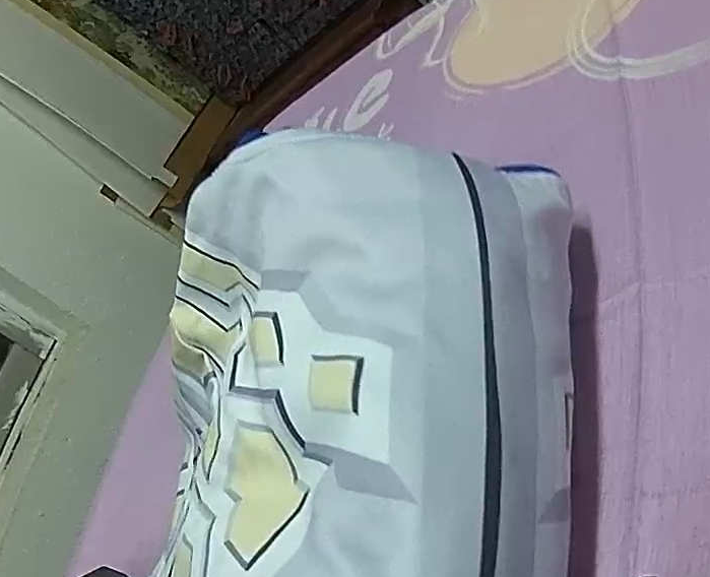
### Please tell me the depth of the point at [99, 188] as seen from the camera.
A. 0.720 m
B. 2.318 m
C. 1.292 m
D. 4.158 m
C

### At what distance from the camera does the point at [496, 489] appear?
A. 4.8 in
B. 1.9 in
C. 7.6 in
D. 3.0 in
A

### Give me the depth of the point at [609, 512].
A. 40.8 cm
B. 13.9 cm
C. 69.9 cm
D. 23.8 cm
B

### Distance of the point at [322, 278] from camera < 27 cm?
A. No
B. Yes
B

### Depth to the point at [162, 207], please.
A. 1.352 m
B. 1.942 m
A

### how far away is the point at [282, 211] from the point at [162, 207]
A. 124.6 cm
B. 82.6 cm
A

